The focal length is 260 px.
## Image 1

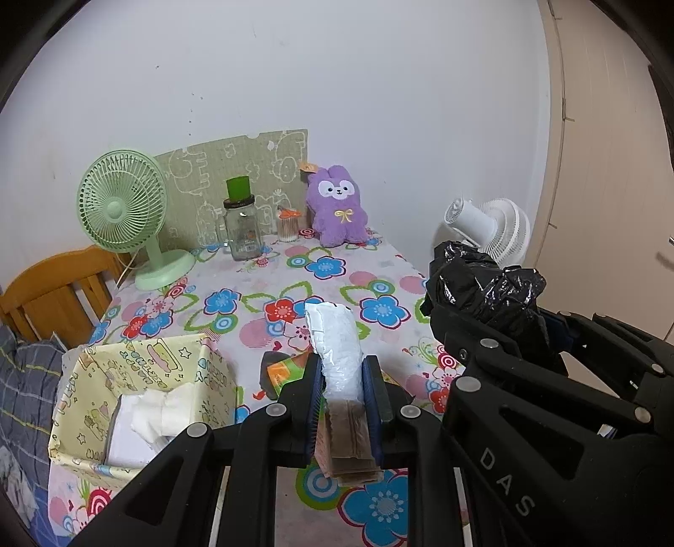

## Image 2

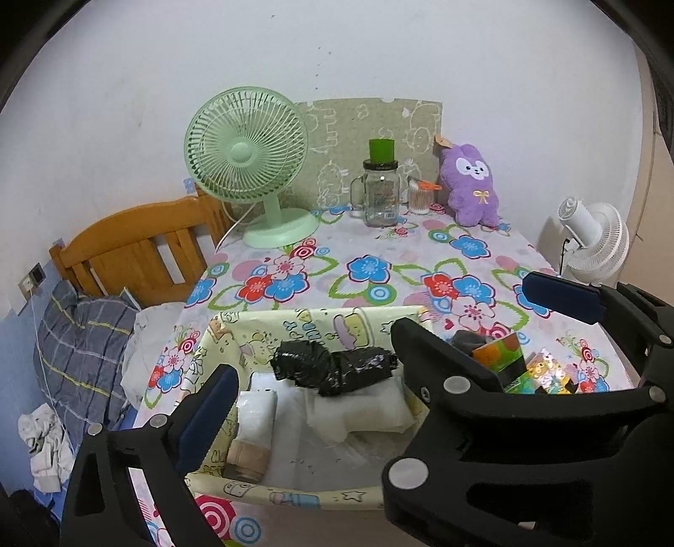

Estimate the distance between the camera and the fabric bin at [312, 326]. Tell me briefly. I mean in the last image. Looks like 8.9 inches.
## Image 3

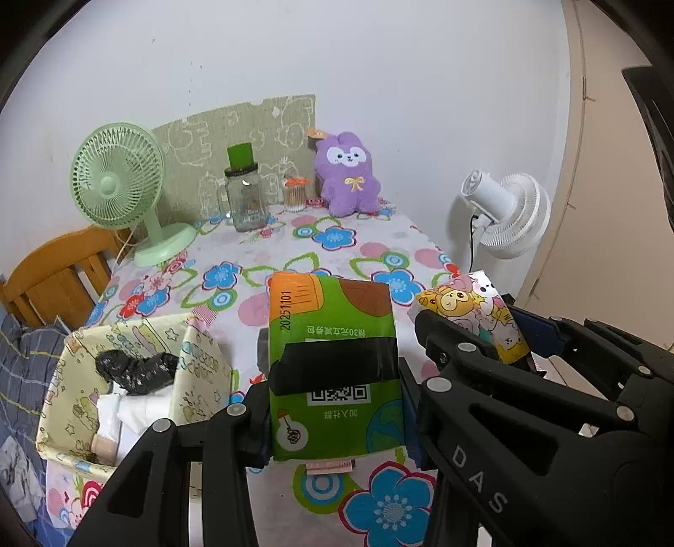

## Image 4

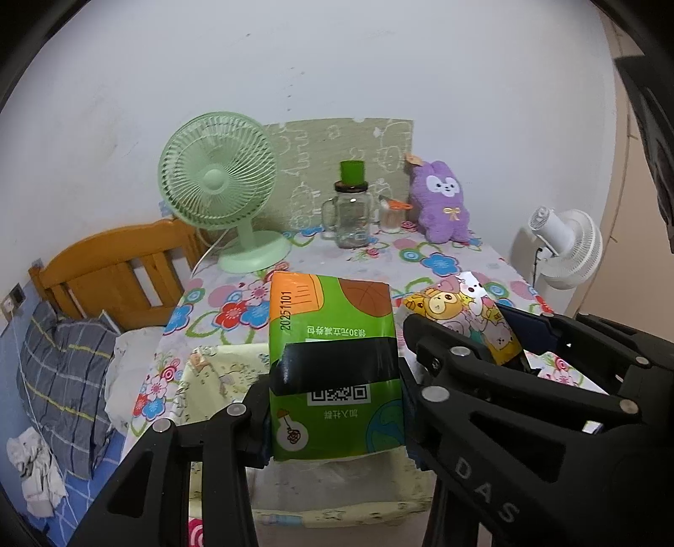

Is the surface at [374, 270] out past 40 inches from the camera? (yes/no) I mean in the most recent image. no
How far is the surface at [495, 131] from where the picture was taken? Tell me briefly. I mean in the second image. 19.9 inches.
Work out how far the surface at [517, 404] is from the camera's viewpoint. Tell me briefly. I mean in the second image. Estimated at 1.8 inches.
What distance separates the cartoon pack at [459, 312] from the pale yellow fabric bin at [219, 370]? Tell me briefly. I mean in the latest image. Just about 9.0 inches.
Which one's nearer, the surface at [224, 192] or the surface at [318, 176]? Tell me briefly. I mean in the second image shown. Looks like the surface at [224, 192].
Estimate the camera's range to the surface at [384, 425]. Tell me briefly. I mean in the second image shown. Around 7.4 inches.
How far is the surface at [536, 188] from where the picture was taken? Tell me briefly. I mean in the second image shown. The surface at [536, 188] sits about 23.7 inches away.
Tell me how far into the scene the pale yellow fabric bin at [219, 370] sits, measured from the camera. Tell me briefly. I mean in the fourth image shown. It's 9.3 inches away.
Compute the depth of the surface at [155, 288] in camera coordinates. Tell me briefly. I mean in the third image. Depth: 15.6 inches.
